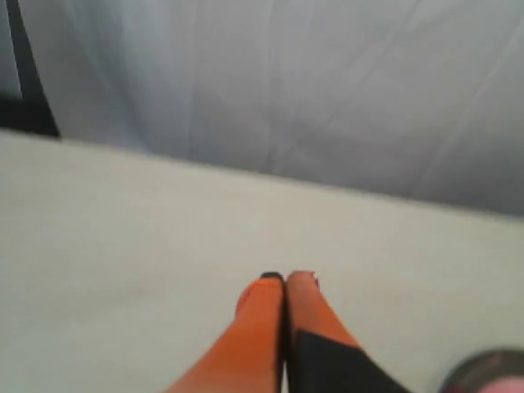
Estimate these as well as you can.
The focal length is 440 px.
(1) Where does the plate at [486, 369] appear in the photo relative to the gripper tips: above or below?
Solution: below
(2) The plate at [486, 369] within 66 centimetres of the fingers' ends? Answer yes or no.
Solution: yes
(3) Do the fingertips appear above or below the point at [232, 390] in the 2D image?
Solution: above
